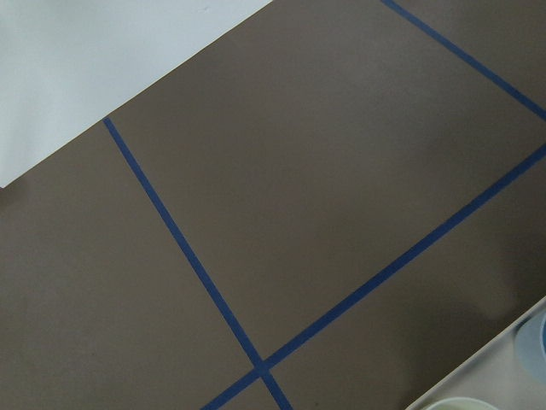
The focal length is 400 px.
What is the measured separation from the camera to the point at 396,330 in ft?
1.238

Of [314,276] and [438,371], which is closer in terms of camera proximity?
[438,371]

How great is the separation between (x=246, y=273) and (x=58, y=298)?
0.746ft

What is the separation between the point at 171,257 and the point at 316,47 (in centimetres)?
32.7

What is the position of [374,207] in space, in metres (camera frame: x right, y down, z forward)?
(0.109, 0.001, 0.427)

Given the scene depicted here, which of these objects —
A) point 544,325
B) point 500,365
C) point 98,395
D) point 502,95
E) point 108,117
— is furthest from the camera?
point 108,117

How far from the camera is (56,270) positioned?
0.476 metres

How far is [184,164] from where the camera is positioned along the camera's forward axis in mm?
496

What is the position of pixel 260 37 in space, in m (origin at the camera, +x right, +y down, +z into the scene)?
(-0.018, -0.236, 0.549)

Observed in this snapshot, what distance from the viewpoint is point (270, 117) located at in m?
0.497

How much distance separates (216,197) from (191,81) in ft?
0.601

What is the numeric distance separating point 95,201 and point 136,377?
8.74 inches

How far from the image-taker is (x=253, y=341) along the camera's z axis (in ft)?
1.313

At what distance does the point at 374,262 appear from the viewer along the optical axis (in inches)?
15.96

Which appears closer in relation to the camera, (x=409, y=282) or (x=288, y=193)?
(x=409, y=282)

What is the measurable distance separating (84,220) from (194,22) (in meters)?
0.441

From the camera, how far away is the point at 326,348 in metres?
0.384

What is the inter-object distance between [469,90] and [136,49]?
58.1 centimetres

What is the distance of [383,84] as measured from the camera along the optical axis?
482mm

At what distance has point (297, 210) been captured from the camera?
17.46 inches

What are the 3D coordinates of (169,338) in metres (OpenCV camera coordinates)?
(-0.110, 0.138, 0.418)

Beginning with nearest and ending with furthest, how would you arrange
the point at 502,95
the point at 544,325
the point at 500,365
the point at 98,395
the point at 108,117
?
1. the point at 544,325
2. the point at 500,365
3. the point at 98,395
4. the point at 502,95
5. the point at 108,117

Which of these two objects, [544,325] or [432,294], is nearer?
[544,325]
